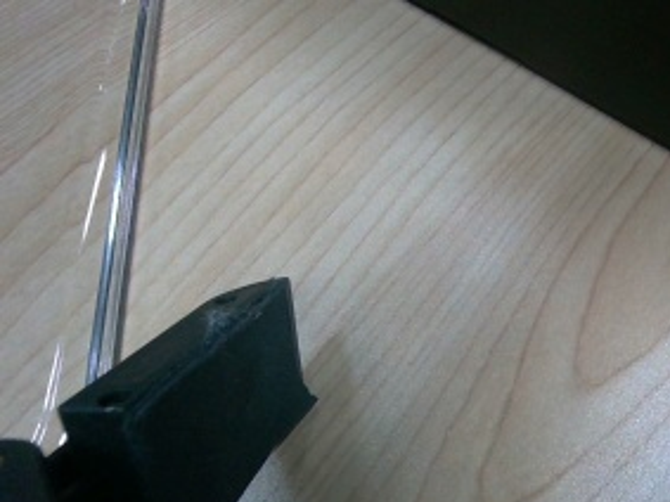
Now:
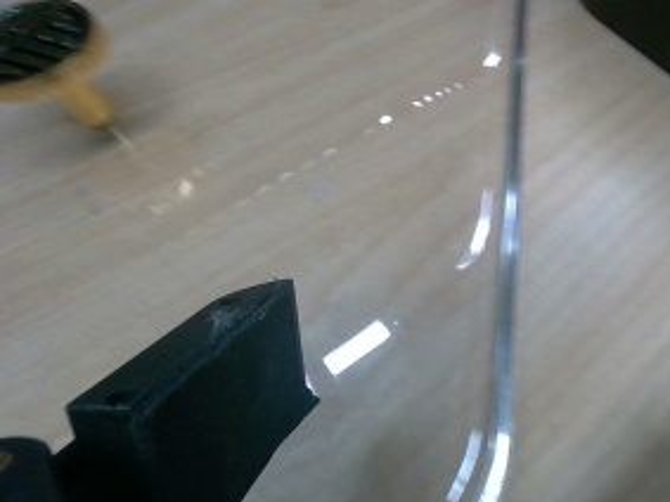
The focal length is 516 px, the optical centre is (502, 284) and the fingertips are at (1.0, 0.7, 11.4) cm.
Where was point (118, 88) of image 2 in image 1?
out of view
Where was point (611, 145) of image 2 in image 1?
[267, 48]
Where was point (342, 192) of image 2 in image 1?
out of view
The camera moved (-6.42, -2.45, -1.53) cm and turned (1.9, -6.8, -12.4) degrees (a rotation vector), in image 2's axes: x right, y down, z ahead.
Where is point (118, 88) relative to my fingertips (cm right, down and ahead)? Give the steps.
Match in image 1: out of view, so can't triangulate
Depth ≈ 16.9 cm
Right of the camera = (x − centre x) × depth / focal length = (118 − 502) × 16.9 / 516 = -12.6 cm
Down from the camera = (y − centre y) × depth / focal length = (88 − 284) × 16.9 / 516 = -6.4 cm
From the fingertips = (right, down, depth) − fingertips = (-12.6, -6.4, 16.9) − (1.0, 0.7, 11.4) = (-13.6, -7.1, 5.5) cm
Would closing now pinch that exact spot? no
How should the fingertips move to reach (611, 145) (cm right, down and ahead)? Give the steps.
Match in image 1: (267, 48)
Lens distortion: small
Without the rotation = (267, 48) rotated by (-1.9, 6.8, 12.4) degrees = (390, 41)
Parallax in x = 390 − 611 = -221 px
Pixels from centre = 390 − 502 = -112 px
Depth = (focal length × move right − pixels from centre × move ahead) / parallax = (516 × (-6.42) − (-112) × (-1.53)) / (-221) = (-3312.72 − 171.36) / (-221) = -3484.08 / (-221) = 15.8 cm
Right of the camera = (x − centre x) × depth / focal length = (611 − 502) × 15.8 / 516 = 3.3 cm
Down from the camera = (y − centre y) × depth / focal length = (145 − 284) × 15.8 / 516 = -4.3 cm
From the fingertips = (right, down, depth) − fingertips = (3.3, -4.3, 15.8) − (1.0, 0.7, 11.4) = (2.3, -5.0, 4.4) cm
Would closing now pinch that exact spot? no
